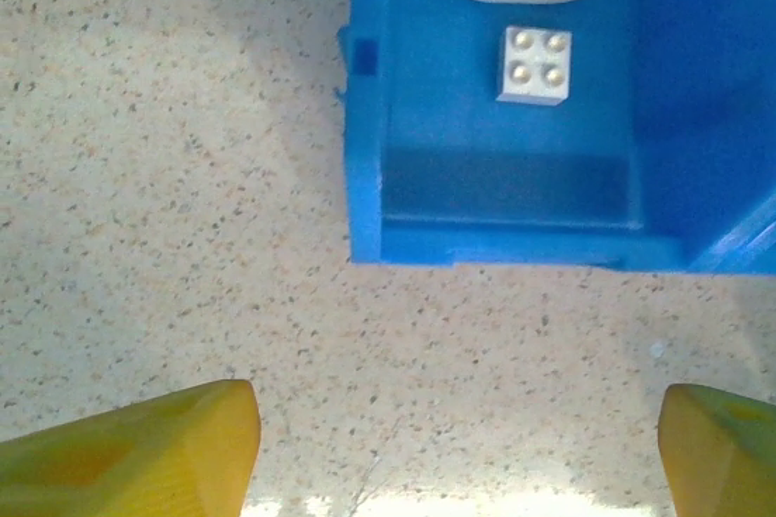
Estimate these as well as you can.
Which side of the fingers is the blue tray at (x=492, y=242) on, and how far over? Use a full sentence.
The lateral shift required before the jaws line up with the blue tray at (x=492, y=242) is 14 millimetres to the right.

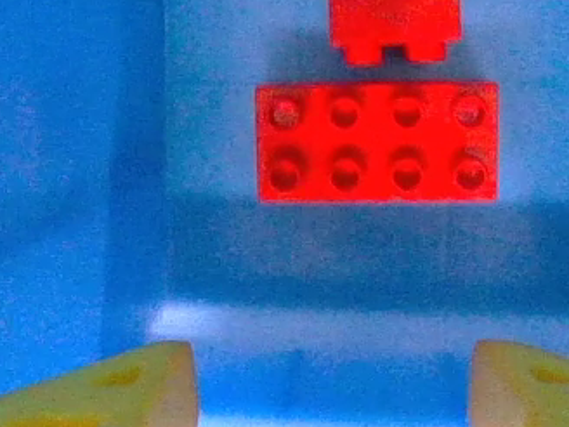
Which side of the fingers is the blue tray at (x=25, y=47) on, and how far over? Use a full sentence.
The lateral shift required before the jaws line up with the blue tray at (x=25, y=47) is 56 millimetres to the left.

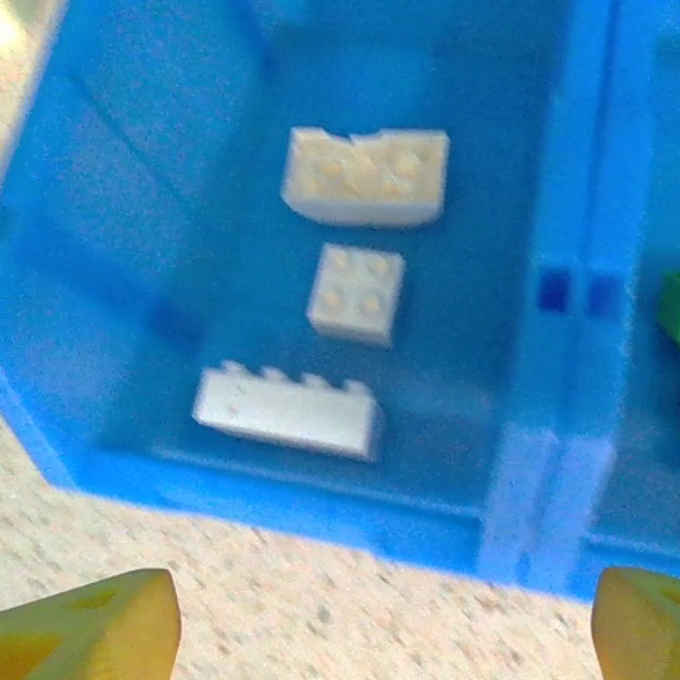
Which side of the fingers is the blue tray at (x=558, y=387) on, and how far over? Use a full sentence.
The lateral shift required before the jaws line up with the blue tray at (x=558, y=387) is 36 millimetres to the right.

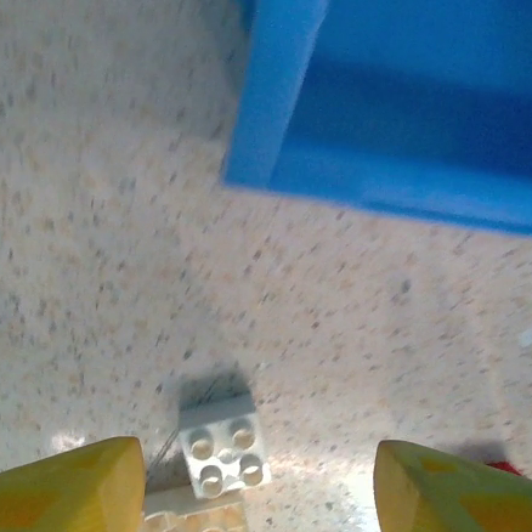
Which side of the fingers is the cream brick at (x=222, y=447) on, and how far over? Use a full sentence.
The lateral shift required before the jaws line up with the cream brick at (x=222, y=447) is 13 millimetres to the left.

